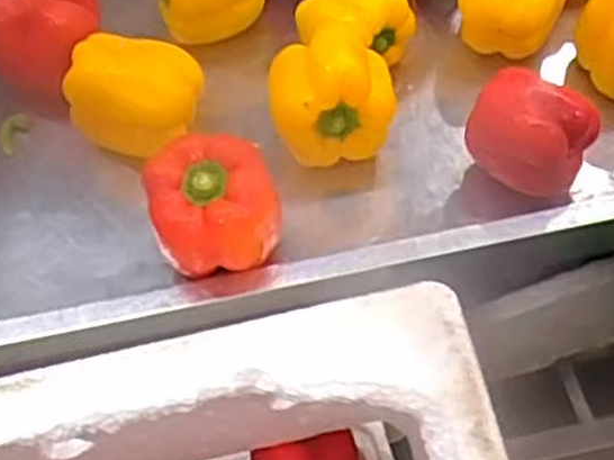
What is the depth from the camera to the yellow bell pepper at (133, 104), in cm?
65.2
